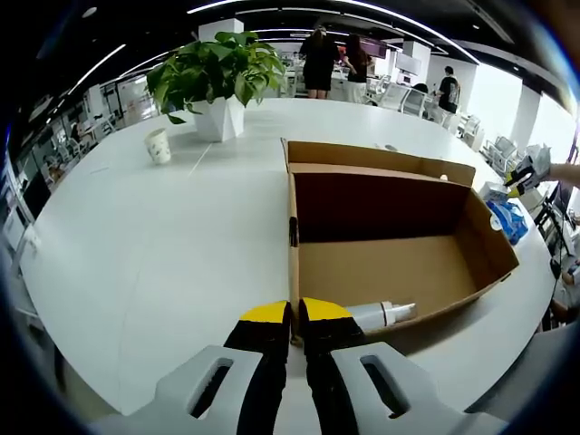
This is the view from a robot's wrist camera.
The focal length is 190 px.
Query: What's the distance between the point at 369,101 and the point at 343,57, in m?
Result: ~0.827 m.
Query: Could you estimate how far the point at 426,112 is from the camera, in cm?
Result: ~277.3 cm.
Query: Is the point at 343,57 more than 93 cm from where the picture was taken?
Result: Yes.
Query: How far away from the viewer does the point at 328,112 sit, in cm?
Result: ~68.2 cm.
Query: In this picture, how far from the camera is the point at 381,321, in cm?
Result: ~14.7 cm.
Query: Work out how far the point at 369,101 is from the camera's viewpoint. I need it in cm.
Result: ~244.8 cm.
